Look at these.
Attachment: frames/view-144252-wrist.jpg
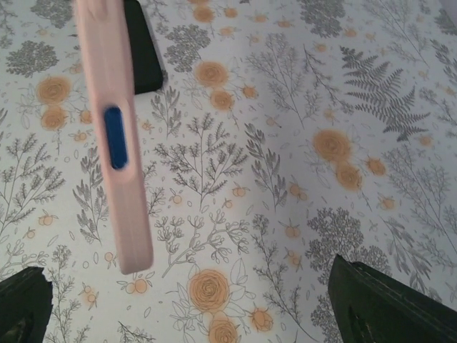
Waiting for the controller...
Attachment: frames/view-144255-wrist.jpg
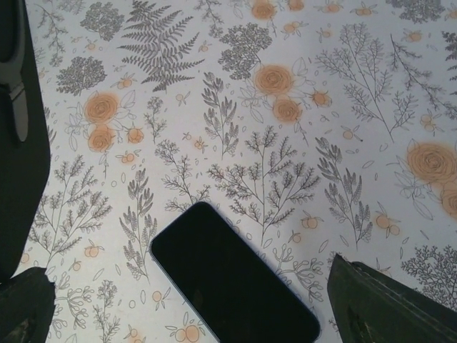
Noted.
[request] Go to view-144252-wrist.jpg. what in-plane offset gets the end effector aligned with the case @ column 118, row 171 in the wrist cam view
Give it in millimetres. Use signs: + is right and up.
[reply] -23, 33
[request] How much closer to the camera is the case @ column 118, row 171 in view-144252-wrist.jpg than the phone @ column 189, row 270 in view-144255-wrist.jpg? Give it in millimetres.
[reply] 175
